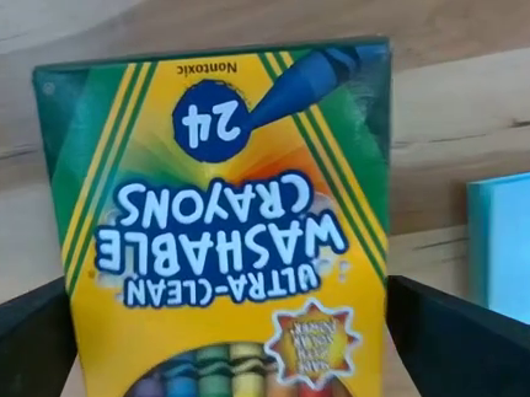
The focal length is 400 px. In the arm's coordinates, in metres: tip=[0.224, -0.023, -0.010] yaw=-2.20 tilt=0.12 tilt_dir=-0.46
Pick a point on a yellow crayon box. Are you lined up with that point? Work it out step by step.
Yellow crayon box: pixel (224, 234)
Where the gripper would land: (244, 294)
Error right in the image: about -0.006 m
Error up in the image: about 0.022 m
Image right, in the arm's axes = (cos(yaw), sin(yaw)) = (cos(-2.20), sin(-2.20)) = (-0.589, -0.808)
Image up, in the arm's axes = (-sin(yaw), cos(yaw)) = (0.808, -0.589)
Move = error right * image right + error up * image up = -0.006 * (-0.589, -0.808) + 0.022 * (0.808, -0.589) = (0.021, -0.008) m
New position = tip + move = (0.224, -0.023) + (0.021, -0.008) = (0.245, -0.031) m
Distance to move = sqrt(0.021^2 + (-0.008)^2) = 0.022 m
Lined up (within 0.02 m)? 0.022 >= 0.02, so no
